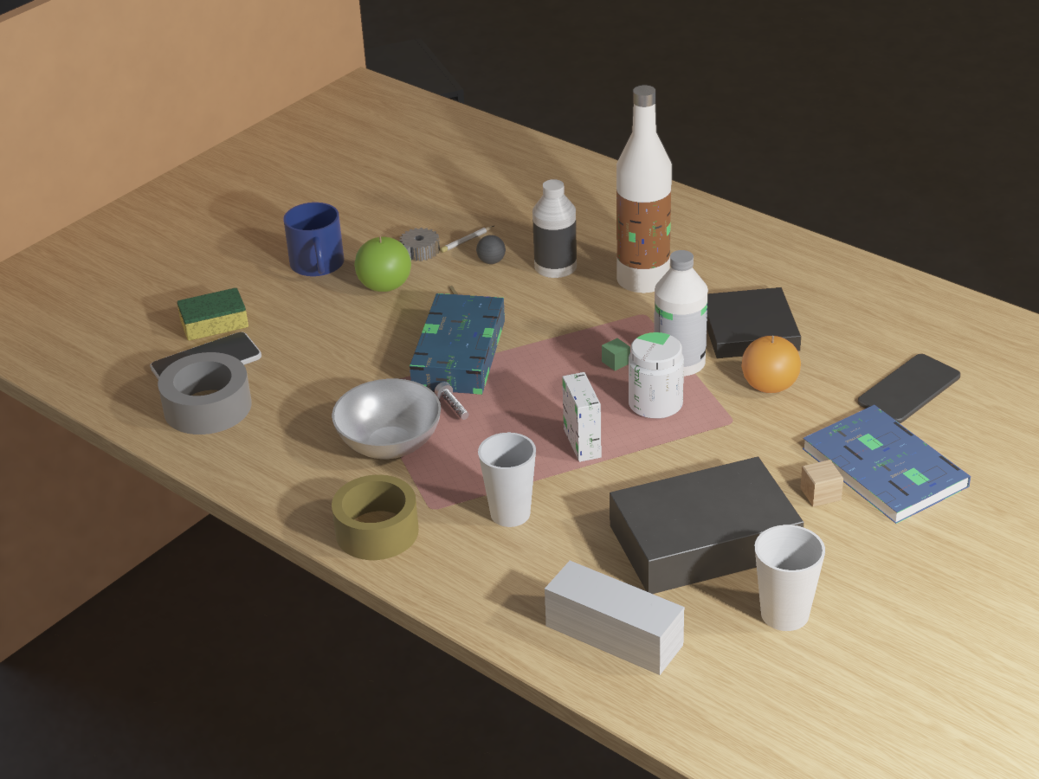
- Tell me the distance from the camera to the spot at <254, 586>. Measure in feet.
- 10 feet.
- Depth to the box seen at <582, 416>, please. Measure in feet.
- 7 feet.
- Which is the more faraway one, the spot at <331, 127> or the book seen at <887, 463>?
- The spot at <331, 127>.
